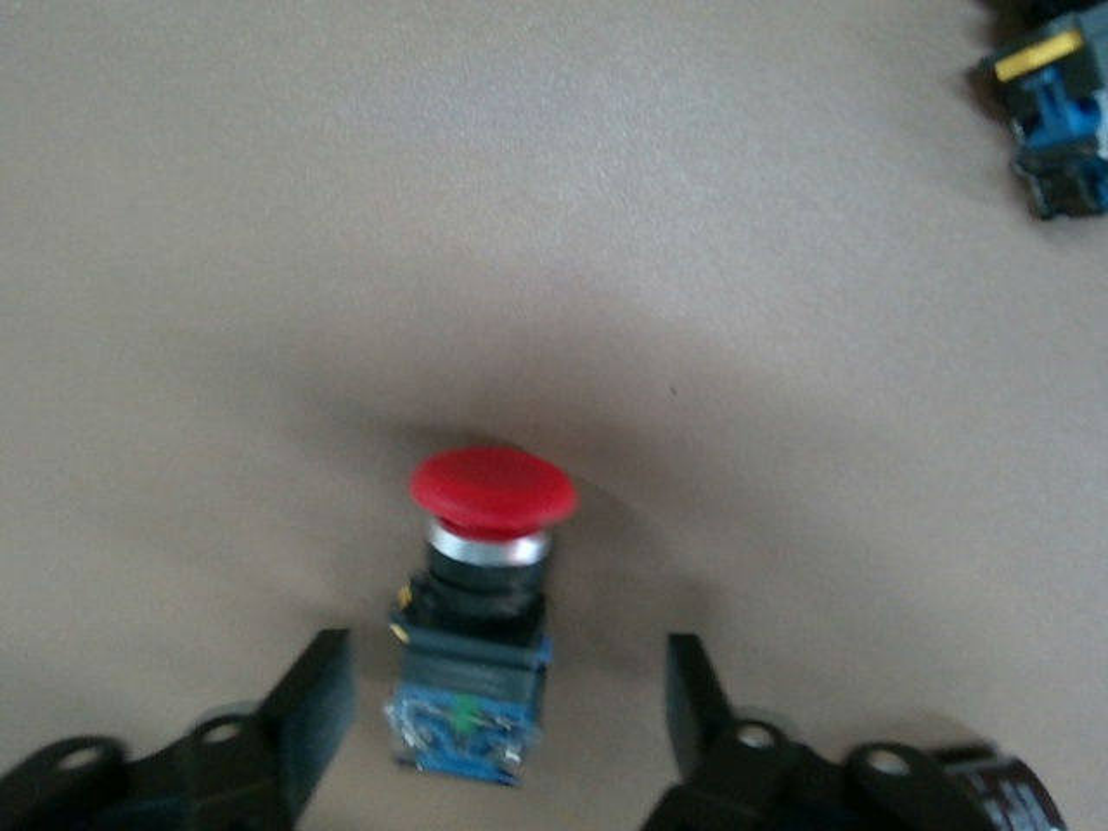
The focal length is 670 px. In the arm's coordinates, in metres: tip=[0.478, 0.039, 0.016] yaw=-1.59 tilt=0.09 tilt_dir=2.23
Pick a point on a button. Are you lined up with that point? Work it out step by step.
Button: at (480, 596)
Where the gripper would land: (514, 662)
Error right in the picture ~ -0.007 m
Error up in the picture ~ 0.018 m
Picture right, in the arm's axes = (cos(yaw), sin(yaw)) = (cos(-1.59), sin(-1.59)) = (-0.019, -1.000)
Picture up, in the arm's axes = (-sin(yaw), cos(yaw)) = (1.000, -0.019)
Move = error right * picture right + error up * picture up = -0.007 * (-0.019, -1.000) + 0.018 * (1.000, -0.019) = (0.018, 0.007) m
Target = tip + move = (0.478, 0.039) + (0.018, 0.007) = (0.496, 0.046) m
Distance to move = sqrt(0.018**2 + 0.007**2) = 0.019 m
Lined up (within 0.02 m)? 0.019 < 0.02, so yes
